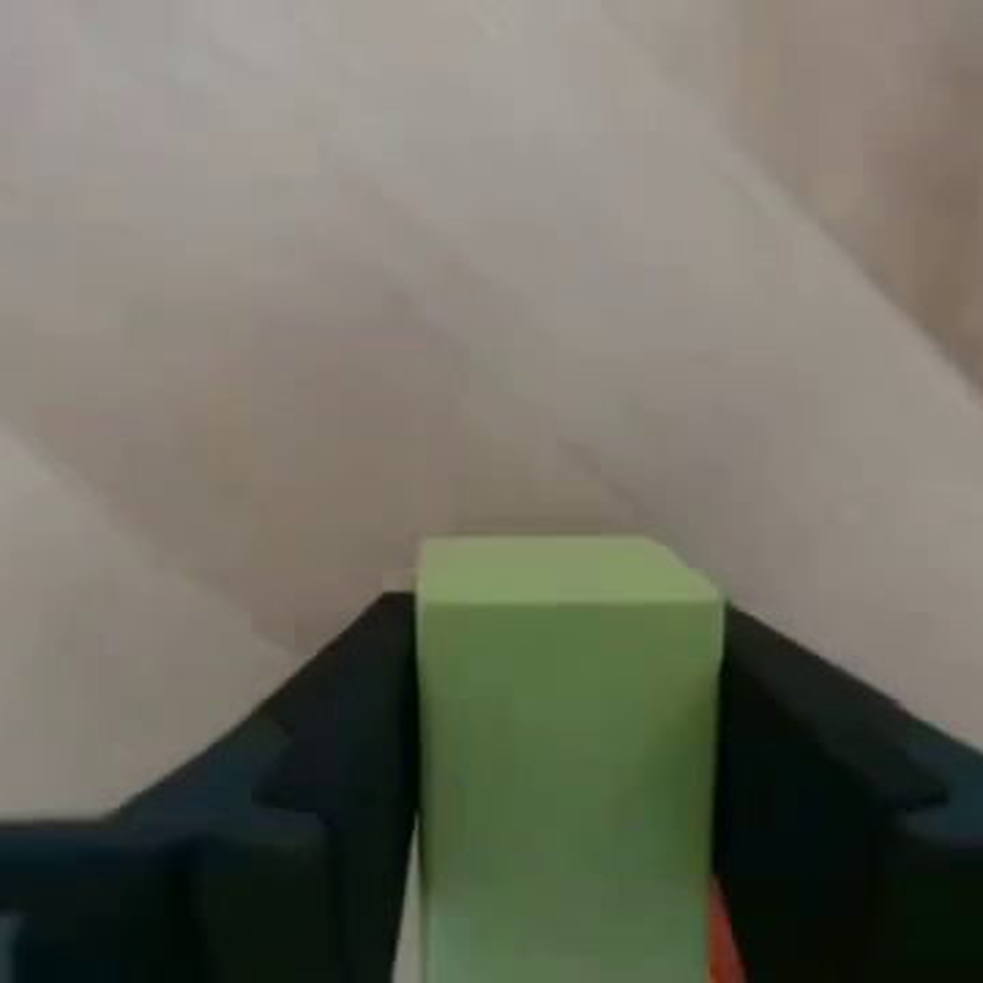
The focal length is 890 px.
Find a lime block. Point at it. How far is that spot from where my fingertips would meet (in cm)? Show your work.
Where the fingertips would meet: at (552, 634), depth ≈ 10.9 cm
Lime block: at (569, 694), depth ≈ 8.5 cm
Ahead = object depth − fingertip depth = 8.5 − 10.9 = -2.4 cm
Right of the fingertips ≈ -0.1 cm
Down from the fingertips ≈ 0.2 cm
Total distance = √(ahead² + right² + down²) = √((-2.4)² + (-0.1)² + 0.2²) = 2.4 cm
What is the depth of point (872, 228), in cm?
12.2
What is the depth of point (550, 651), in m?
0.085
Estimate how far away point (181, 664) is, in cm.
11.8
